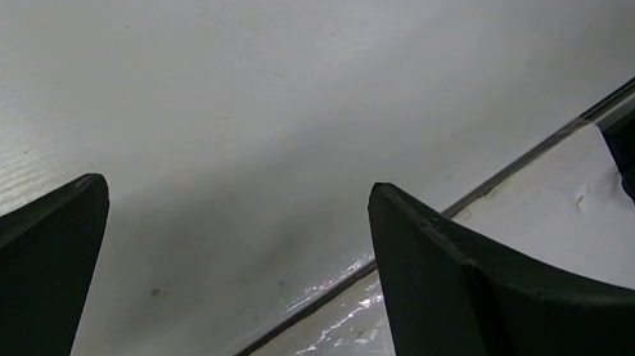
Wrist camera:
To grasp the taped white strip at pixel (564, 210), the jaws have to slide right.
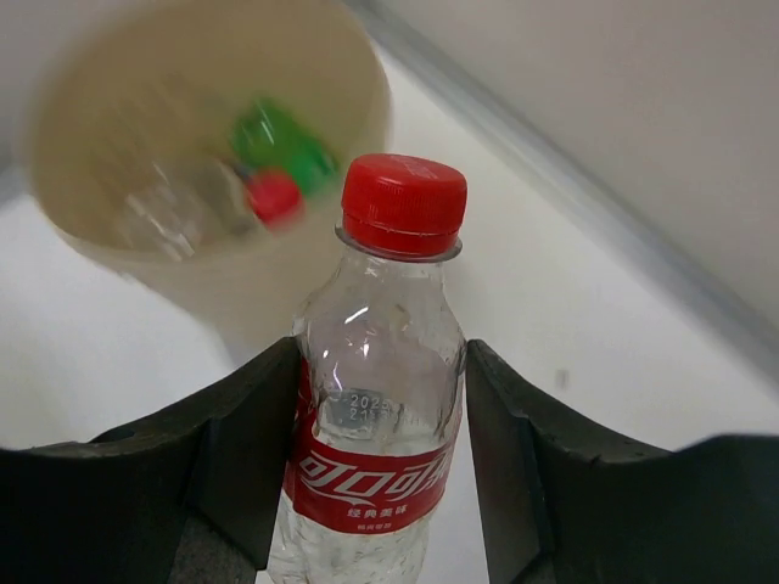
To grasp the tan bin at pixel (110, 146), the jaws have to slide left.
